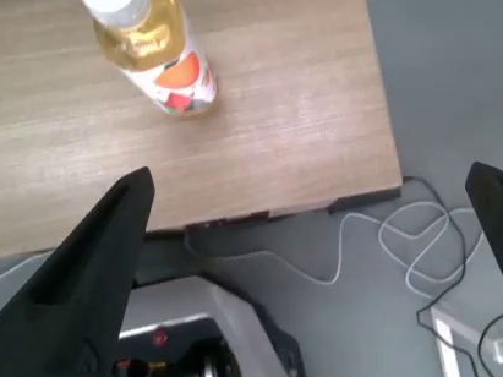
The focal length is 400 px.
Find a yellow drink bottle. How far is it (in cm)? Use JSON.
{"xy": [151, 42], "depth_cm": 27.2}
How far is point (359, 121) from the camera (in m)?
0.41
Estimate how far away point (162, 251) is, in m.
1.11
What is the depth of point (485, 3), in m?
1.21
